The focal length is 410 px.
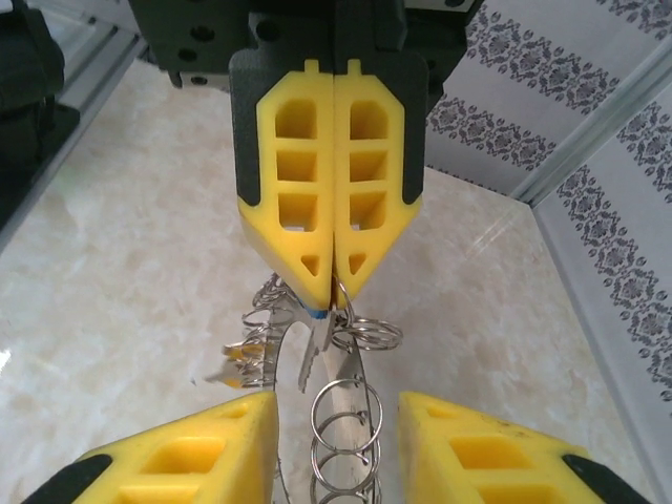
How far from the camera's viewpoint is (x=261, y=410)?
3.15 inches

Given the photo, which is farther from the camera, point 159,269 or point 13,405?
point 159,269

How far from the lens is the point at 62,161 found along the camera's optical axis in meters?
0.42

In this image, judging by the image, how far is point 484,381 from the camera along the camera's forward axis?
47.0 centimetres

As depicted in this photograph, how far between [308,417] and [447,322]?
0.732ft

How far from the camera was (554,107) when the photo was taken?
696mm

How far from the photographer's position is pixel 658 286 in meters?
0.57

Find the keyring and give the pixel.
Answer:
[352,382]

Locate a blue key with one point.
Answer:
(313, 341)

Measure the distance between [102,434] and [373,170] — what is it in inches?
11.54

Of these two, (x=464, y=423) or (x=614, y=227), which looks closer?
(x=464, y=423)

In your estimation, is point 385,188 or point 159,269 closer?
point 385,188

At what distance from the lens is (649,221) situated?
603 mm

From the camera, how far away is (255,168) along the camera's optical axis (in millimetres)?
105

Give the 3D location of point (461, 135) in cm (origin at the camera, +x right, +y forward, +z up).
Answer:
(22.5, 74.1, 21.7)

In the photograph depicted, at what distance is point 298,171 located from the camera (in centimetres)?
11.5

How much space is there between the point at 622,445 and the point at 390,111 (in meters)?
0.58

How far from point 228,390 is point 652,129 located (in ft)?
2.36

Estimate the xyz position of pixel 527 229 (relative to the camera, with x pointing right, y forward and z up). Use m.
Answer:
(0.337, 0.724, 0.048)
